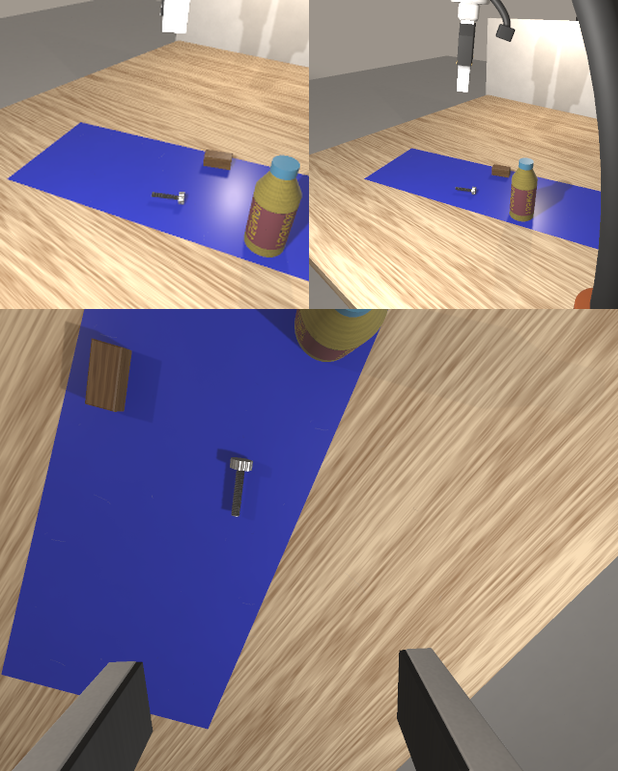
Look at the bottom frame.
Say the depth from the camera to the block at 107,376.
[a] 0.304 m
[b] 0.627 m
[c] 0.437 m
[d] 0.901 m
[a]

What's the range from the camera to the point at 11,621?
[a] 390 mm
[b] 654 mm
[a]

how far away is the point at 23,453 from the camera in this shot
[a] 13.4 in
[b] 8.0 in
[a]

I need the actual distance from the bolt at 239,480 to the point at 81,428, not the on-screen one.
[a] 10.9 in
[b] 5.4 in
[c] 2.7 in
[b]

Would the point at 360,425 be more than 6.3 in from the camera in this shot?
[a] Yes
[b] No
[a]

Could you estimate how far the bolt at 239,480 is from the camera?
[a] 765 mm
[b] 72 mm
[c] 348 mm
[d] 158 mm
[c]

